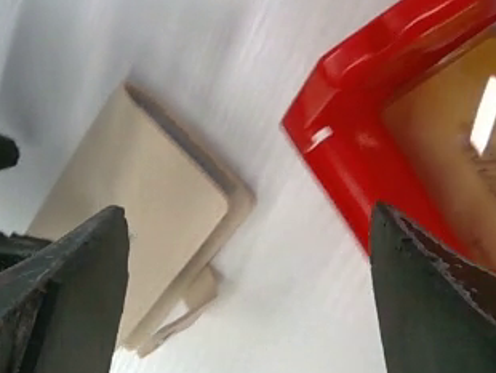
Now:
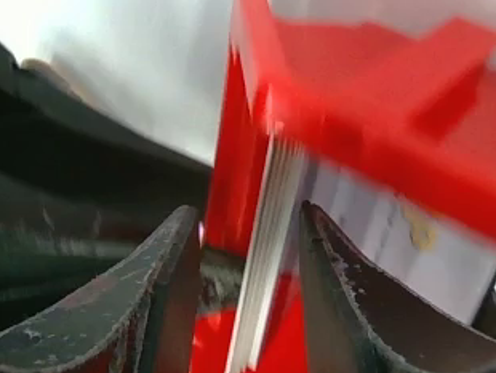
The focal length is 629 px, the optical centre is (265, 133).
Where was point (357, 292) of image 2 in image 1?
on the gripper
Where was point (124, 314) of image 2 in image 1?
on the gripper
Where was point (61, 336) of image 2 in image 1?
on the gripper
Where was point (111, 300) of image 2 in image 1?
on the gripper
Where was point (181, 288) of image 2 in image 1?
on the gripper
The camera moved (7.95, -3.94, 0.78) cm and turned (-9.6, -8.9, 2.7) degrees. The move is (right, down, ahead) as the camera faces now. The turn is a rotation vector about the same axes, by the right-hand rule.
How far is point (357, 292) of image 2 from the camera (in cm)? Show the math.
Match in image 1: it moves with the camera, so can't triangulate
Depth by eye ≈ 9.4 cm
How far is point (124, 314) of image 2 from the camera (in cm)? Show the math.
Match in image 1: it moves with the camera, so can't triangulate
Depth by eye ≈ 8.3 cm
